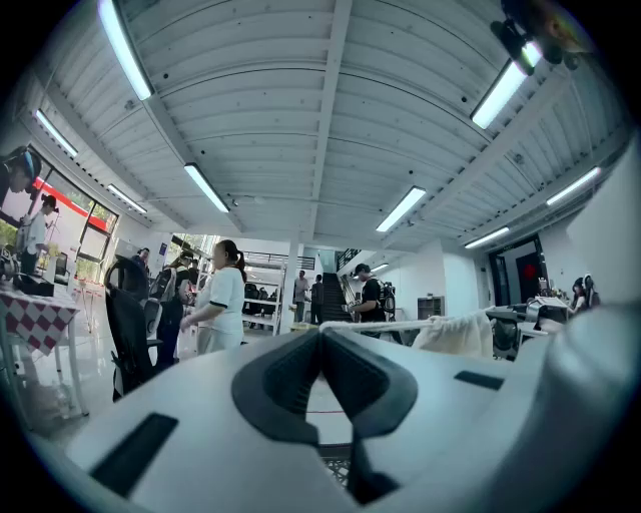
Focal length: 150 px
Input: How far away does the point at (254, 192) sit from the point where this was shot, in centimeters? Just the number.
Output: 250
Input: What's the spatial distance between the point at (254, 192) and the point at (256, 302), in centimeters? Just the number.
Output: 218
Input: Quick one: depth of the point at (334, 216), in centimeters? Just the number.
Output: 313
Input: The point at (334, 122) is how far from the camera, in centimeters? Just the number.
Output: 130
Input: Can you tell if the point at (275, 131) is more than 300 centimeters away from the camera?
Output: no
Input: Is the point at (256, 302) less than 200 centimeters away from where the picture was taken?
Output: no
